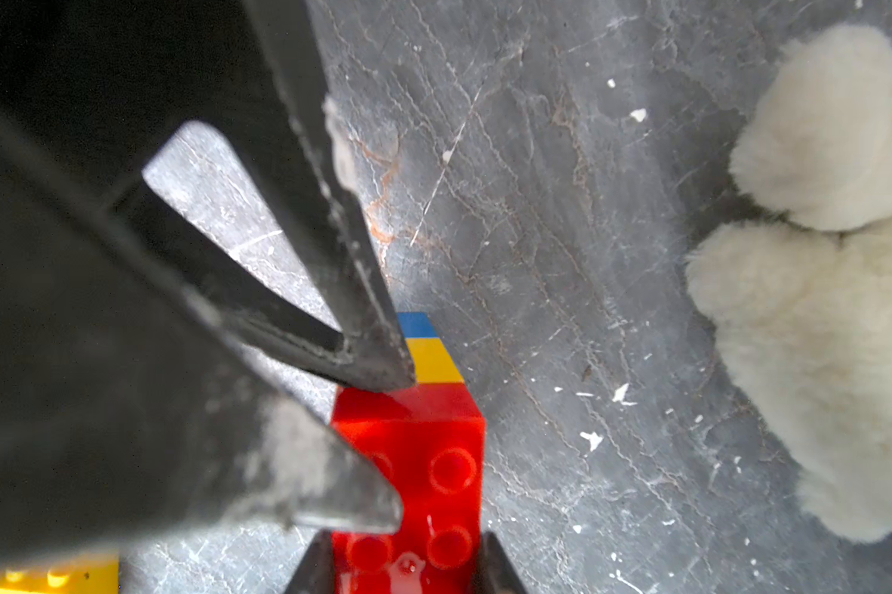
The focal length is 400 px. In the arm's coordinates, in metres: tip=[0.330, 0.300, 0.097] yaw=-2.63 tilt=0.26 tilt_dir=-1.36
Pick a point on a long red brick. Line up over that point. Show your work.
Long red brick: at (412, 459)
Where the gripper would land: (414, 550)
Error right in the picture ≈ -0.002 m
Error up in the picture ≈ 0.029 m
Picture right, in the arm's axes = (cos(yaw), sin(yaw)) = (cos(-2.63), sin(-2.63)) = (-0.872, -0.490)
Picture up, in the arm's axes = (-sin(yaw), cos(yaw)) = (0.490, -0.872)
Move = error right × picture right + error up × picture up = -0.002 × (-0.872, -0.490) + 0.029 × (0.490, -0.872) = (0.016, -0.024) m
Goal = tip + move = (0.330, 0.300) + (0.016, -0.024) = (0.346, 0.276) m
Length of the move = √(0.016² + (-0.024)²) = 0.029 m
Lined up before the move (within 0.02 m)? 0.029 ≥ 0.02, so no
